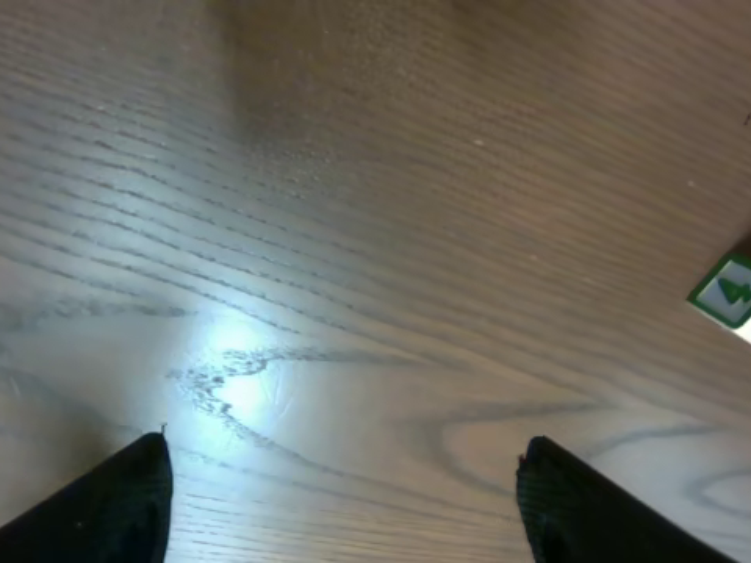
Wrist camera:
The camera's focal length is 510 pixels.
Question: Going 5 centimetres along the direction the fingers point: short of the green-edged end block still?
Answer: Yes.

Question: The green-edged end block sideways from the fingers: how far? Roughly is fine. Don't use digits.
Answer: Right eighteen centimetres.

